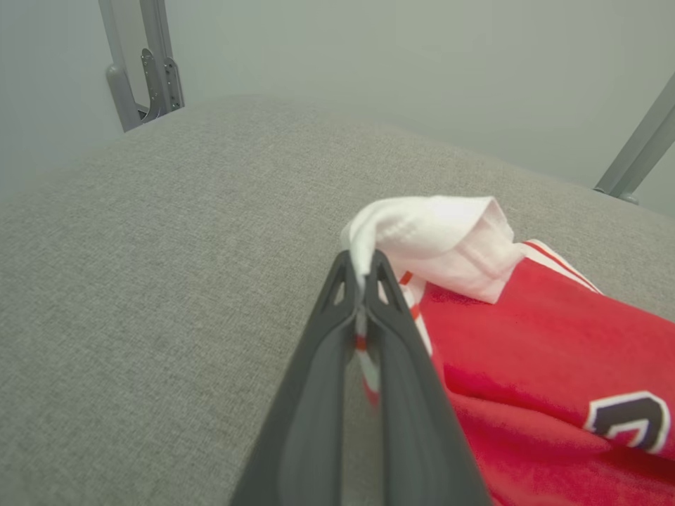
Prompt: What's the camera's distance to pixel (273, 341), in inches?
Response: Approximately 7.0 in.

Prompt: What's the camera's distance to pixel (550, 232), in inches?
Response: Approximately 10.4 in.

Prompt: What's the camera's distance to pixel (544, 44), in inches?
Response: Approximately 20.5 in.

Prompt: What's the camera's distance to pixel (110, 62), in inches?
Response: Approximately 26.6 in.

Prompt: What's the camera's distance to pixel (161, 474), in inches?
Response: Approximately 5.5 in.

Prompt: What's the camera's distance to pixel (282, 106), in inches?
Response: Approximately 15.5 in.

